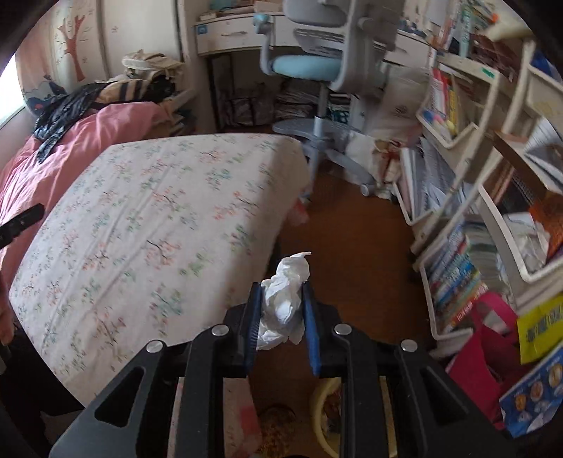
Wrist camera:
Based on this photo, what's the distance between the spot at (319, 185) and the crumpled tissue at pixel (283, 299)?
0.899 meters
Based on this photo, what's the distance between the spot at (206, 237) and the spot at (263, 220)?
0.072 meters
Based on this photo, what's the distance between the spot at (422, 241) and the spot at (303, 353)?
0.528 meters
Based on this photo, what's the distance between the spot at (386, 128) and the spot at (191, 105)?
1.008 meters
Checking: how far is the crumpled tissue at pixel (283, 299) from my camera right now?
0.107 meters or so.
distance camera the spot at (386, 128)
The camera is 0.700 meters from the spot at (386, 128).
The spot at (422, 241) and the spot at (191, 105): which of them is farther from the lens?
Farther: the spot at (191, 105)
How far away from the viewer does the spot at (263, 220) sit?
It's 0.267 meters away.
